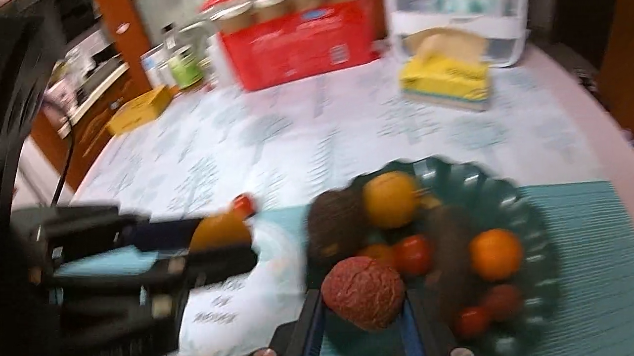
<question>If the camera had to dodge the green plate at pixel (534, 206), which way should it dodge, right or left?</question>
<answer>left</answer>
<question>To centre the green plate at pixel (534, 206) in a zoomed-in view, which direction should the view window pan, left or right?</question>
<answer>right</answer>
